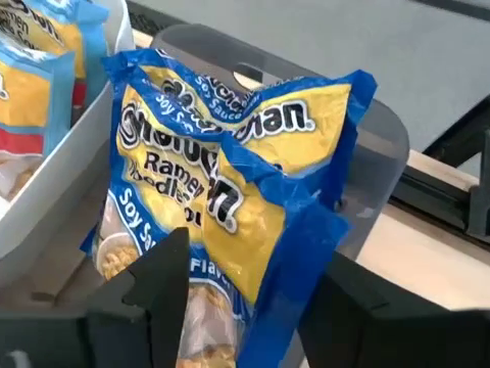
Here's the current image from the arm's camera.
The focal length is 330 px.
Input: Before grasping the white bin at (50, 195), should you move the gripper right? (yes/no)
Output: No.
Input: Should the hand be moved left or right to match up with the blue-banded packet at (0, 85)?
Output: Left.
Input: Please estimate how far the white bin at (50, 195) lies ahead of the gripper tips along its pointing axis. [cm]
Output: About 8.8 cm.
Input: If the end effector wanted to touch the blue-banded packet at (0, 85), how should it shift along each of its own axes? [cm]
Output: Left: 11.1 cm, up: 4.5 cm and forward: 7.0 cm.
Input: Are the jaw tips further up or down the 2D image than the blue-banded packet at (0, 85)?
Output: Down.
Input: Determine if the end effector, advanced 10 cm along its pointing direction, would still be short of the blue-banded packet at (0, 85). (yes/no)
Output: No.
